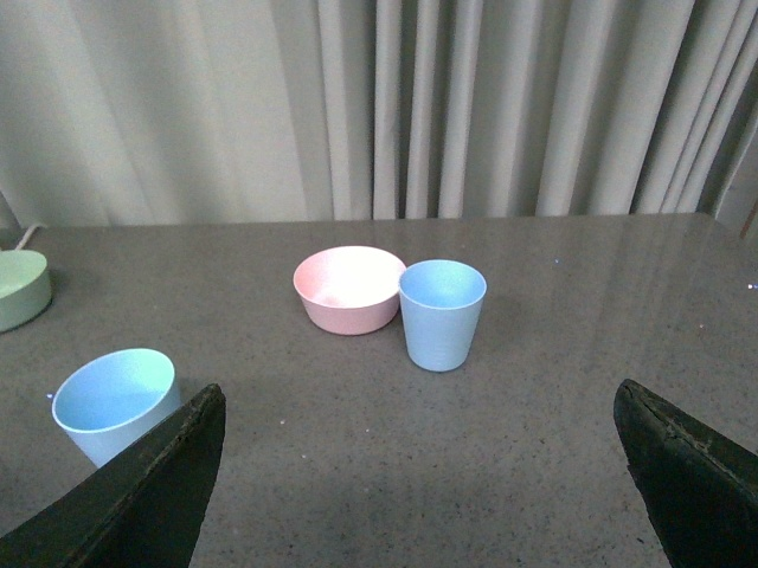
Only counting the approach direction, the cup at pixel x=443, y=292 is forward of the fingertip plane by 319 mm.
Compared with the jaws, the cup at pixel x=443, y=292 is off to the right.
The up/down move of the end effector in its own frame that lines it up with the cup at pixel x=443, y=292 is 162 mm down.
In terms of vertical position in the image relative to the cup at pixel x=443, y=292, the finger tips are further down.
